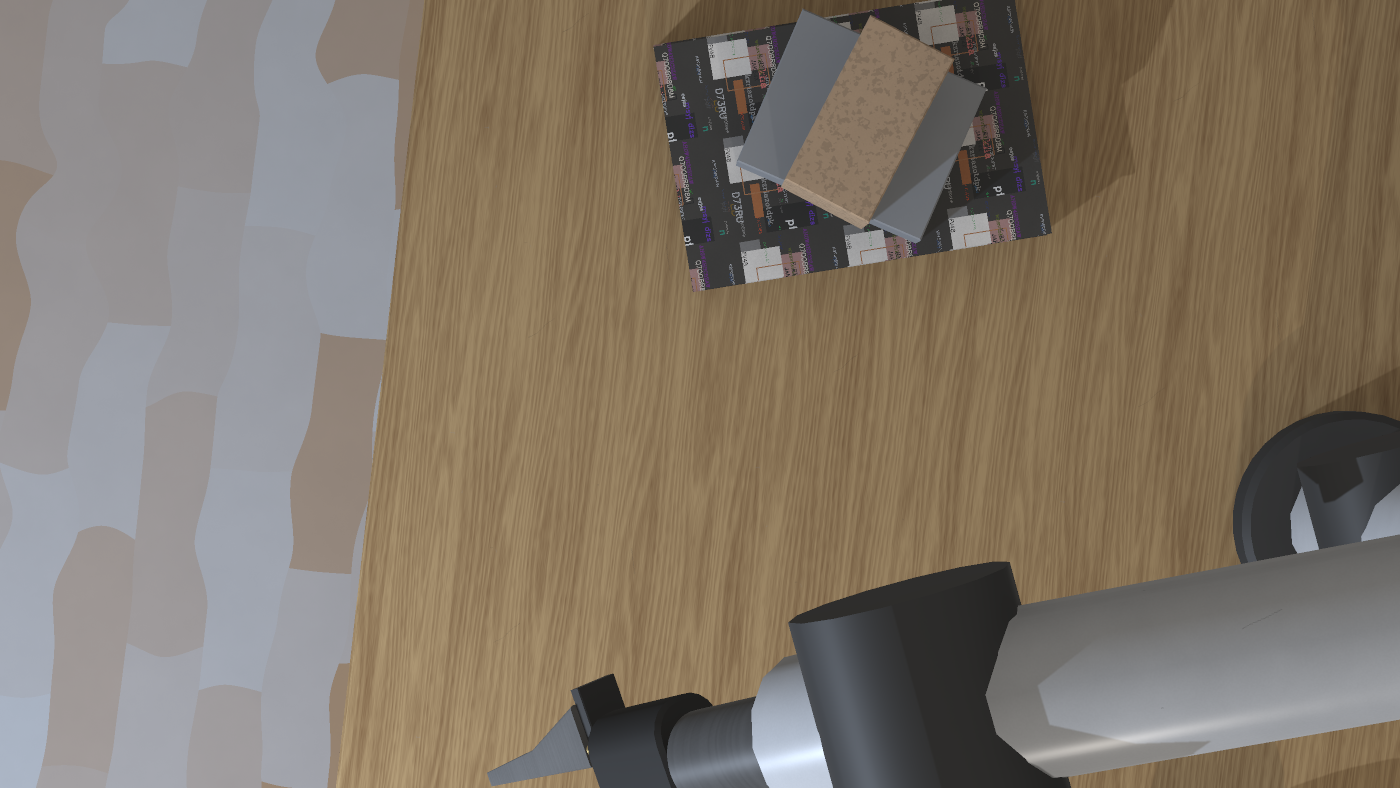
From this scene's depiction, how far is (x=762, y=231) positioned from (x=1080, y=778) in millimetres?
341

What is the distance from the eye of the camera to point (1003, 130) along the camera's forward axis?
5.264ft

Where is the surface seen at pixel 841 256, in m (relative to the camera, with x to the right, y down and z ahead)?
(0.075, -0.073, 1.605)

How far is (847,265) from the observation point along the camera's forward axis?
160.5cm

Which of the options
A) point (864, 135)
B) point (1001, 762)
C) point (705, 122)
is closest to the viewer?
point (1001, 762)

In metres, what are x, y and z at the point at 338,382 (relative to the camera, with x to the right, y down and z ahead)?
(-0.278, -0.009, 2.330)

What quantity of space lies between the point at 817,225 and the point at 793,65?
9.1cm

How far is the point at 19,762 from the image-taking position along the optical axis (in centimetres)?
233.4

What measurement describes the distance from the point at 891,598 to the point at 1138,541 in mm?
474

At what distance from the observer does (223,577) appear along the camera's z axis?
91.81 inches

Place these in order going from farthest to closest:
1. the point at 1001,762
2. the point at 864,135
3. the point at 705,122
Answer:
the point at 705,122
the point at 864,135
the point at 1001,762

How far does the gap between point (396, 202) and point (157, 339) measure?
0.696 feet

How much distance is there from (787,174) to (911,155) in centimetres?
9.8

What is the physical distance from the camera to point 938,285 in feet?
5.34

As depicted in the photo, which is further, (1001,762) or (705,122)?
(705,122)

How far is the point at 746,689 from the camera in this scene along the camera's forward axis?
163.2 cm

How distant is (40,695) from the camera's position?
7.655 ft

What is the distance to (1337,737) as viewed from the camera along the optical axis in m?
1.63

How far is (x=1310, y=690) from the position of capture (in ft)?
3.74

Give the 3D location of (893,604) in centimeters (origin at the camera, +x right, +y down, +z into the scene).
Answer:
(7.4, 8.1, 116.0)

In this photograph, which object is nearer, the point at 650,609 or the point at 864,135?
the point at 864,135

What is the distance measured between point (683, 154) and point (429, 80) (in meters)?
0.14
